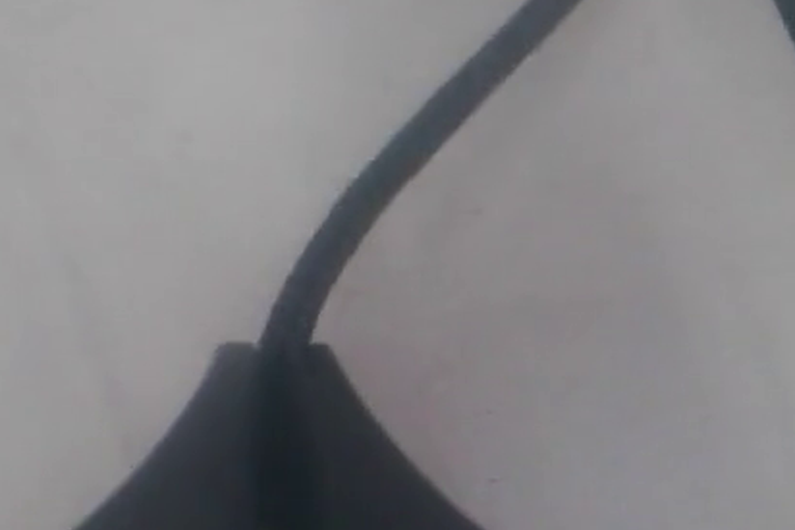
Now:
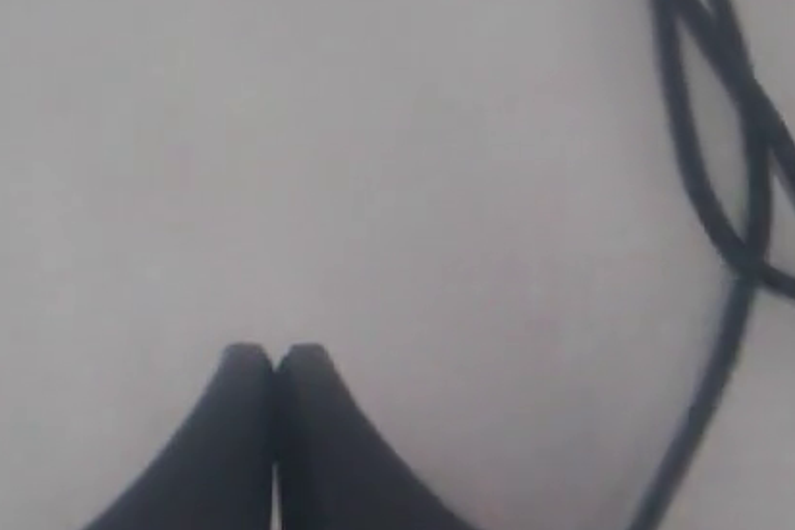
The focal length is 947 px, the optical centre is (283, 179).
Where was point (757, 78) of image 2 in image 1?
out of view
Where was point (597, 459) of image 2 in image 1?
[677, 146]
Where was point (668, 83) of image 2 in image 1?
out of view
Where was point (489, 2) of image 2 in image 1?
out of view
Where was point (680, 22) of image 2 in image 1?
out of view
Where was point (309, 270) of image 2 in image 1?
out of view
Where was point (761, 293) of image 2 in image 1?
out of view
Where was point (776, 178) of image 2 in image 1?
out of view
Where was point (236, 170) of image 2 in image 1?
out of view
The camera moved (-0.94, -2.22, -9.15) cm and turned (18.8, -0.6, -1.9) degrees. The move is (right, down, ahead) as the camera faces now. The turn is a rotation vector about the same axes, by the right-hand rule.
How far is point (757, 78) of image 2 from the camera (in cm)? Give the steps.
In image 1: out of view, so can't triangulate
Depth by eye ≈ 30.5 cm
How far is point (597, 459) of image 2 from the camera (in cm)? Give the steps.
In image 1: (677, 146)
Lens distortion: small
Without the rotation = (677, 146) rotated by (-18.8, 0.6, 1.9) degrees = (703, 480)
Disparity in x = 703 - 597 = 106 px
Pixels from centre = 703 - 283 = 420 px
Depth = (focal length · move right - pixels from centre · move ahead) / disparity = (947 · (-0.94) - 420 · (-9.15)) / 106 = (-890.18 - (-3843)) / 106 = 2952.82 / 106 = 27.9 cm
